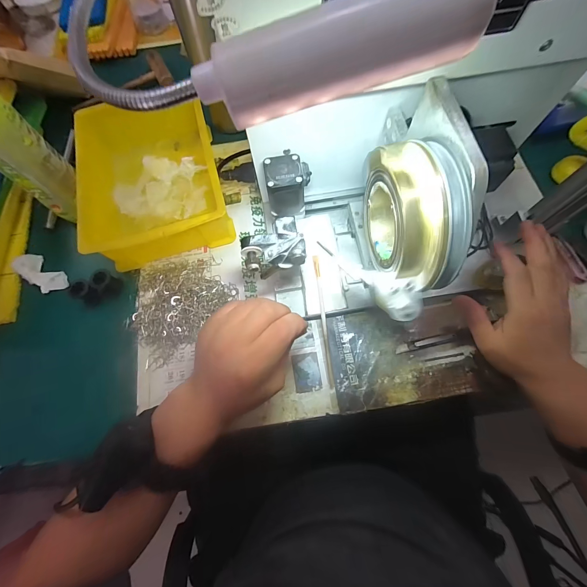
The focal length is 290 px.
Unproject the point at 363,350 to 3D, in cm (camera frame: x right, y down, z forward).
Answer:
(8.6, 7.0, 35.3)

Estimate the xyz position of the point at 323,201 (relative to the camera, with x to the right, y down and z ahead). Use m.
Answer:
(0.042, -0.130, 0.406)

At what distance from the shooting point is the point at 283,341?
0.24m

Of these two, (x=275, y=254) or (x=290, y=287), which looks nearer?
(x=275, y=254)

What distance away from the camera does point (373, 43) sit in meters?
0.08

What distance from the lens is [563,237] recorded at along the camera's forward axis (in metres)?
0.38

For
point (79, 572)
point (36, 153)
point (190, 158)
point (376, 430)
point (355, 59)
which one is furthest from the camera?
point (376, 430)

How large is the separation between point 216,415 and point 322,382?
0.14 meters

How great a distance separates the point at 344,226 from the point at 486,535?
1.668 feet

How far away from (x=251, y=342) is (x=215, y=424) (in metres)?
0.09

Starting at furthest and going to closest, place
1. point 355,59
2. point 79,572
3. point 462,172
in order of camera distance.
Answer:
point 79,572
point 462,172
point 355,59

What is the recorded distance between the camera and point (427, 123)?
0.23 m

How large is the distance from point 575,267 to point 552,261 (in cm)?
12.2

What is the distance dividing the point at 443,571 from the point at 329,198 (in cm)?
42.4

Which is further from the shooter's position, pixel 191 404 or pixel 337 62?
pixel 191 404

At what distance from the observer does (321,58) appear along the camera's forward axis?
0.08 metres

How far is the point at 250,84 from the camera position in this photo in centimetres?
8.6

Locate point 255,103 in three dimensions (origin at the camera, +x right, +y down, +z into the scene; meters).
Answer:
(-0.012, -0.060, 0.090)

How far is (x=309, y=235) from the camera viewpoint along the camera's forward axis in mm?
369

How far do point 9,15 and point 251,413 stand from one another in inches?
35.24

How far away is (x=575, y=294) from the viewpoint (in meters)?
0.35

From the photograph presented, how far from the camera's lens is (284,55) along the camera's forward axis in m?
0.08

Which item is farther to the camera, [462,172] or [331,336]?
[331,336]
